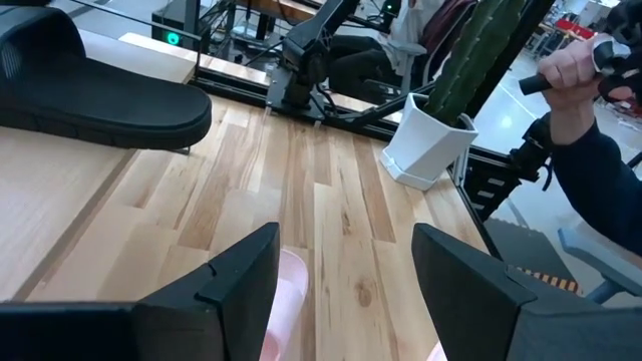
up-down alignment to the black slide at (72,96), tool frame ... Up 0.03 metres
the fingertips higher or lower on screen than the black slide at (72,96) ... Lower
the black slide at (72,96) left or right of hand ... Left
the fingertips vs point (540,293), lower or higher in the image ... Higher
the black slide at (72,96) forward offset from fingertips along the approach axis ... 0.16 metres
